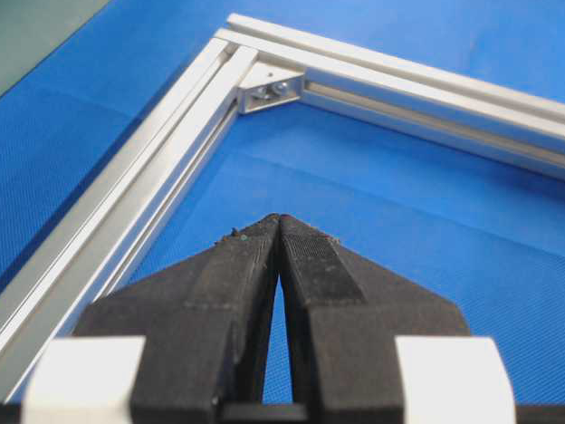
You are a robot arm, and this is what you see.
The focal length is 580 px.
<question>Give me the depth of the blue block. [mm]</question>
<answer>can't see any blue block</answer>
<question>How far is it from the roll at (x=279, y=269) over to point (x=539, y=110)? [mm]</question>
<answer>no roll visible</answer>
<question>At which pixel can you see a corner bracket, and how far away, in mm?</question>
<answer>(x=268, y=90), 333 mm</answer>
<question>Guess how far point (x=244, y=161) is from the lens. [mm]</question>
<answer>316 mm</answer>
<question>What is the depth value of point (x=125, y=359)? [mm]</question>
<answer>69 mm</answer>
